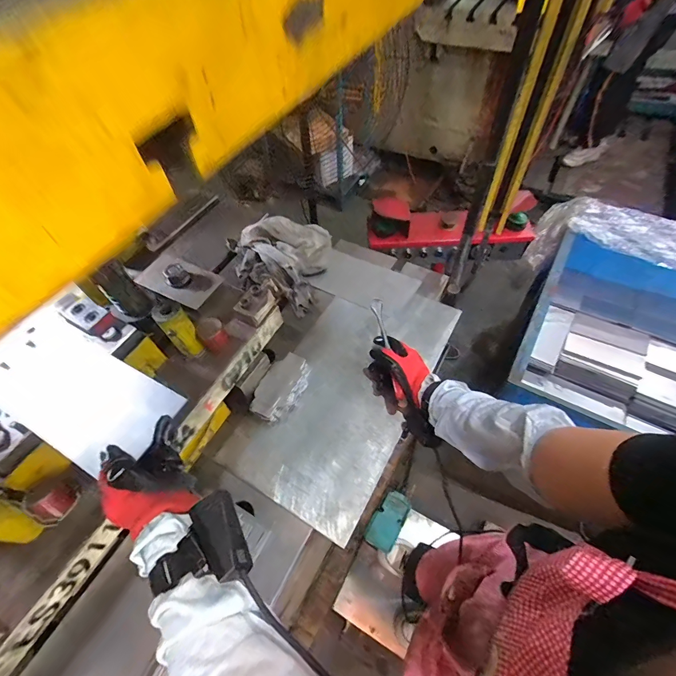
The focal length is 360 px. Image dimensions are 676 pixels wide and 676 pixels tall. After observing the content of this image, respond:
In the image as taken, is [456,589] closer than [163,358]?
Yes

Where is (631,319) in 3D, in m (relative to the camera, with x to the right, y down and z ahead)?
(1.238, -0.078, 1.517)

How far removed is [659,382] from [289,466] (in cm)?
147.1

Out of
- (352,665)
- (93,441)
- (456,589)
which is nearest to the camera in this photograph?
(93,441)

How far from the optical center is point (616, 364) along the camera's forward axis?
1.37 metres

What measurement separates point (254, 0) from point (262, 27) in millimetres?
14

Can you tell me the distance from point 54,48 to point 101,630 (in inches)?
23.03

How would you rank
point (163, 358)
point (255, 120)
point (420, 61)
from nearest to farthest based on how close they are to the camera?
point (255, 120)
point (163, 358)
point (420, 61)

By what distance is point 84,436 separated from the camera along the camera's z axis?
43.1 cm

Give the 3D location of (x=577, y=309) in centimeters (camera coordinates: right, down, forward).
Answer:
(100.6, -11.9, 151.1)

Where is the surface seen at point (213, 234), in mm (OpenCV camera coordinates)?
(-352, -292, 1011)

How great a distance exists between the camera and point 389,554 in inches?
45.30

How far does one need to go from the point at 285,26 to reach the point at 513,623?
44.1 cm

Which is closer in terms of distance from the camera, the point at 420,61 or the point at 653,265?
the point at 653,265

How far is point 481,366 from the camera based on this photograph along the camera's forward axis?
79.00 inches

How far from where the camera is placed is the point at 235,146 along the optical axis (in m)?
0.24

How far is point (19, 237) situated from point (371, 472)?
0.55 metres

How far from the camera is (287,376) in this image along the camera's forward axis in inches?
25.55

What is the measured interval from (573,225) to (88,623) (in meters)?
1.78

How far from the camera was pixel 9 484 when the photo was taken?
0.43 m

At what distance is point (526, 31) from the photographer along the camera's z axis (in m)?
0.59

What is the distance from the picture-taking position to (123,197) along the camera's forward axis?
19.0cm

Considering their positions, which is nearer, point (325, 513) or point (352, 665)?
point (325, 513)
